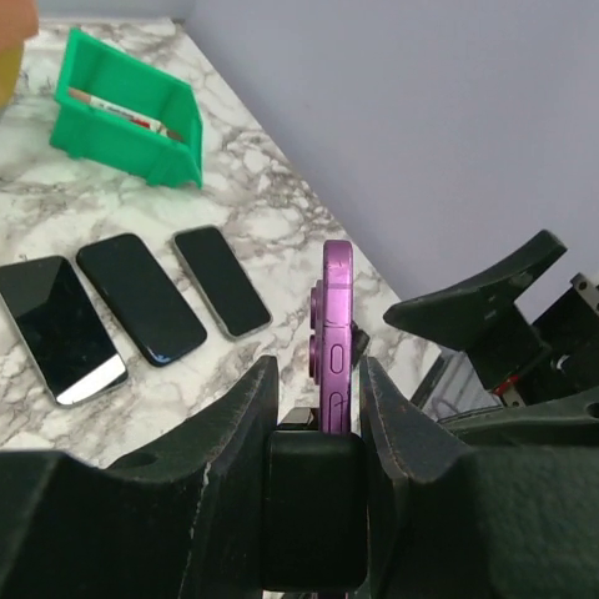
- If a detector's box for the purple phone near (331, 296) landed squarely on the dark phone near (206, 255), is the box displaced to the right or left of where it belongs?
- Left
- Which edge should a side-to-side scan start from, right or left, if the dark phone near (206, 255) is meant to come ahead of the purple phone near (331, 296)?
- Left
